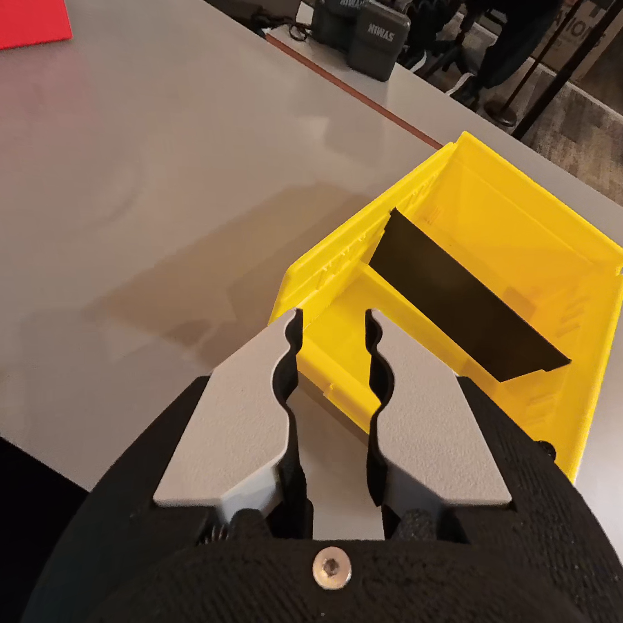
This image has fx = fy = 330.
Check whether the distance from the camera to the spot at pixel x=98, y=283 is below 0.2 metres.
No

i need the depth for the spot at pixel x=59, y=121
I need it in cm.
About 36.9 centimetres

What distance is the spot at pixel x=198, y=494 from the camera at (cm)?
About 6.3 centimetres

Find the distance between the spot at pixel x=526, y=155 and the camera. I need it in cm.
About 57.9 centimetres

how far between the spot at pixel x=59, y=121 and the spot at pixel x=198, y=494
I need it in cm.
About 44.0 centimetres

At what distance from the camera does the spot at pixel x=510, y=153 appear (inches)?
About 22.4 inches

